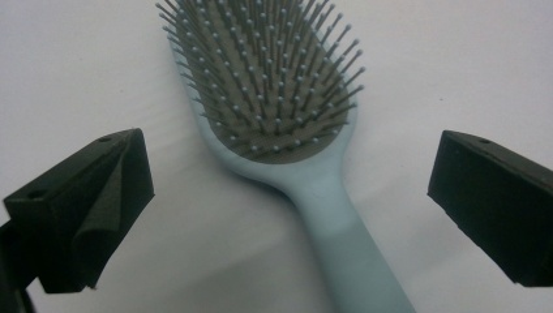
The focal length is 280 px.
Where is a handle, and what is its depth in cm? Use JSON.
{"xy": [365, 290], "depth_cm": 9.6}
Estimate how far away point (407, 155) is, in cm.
13.6
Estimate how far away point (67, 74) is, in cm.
15.1
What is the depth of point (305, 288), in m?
0.116
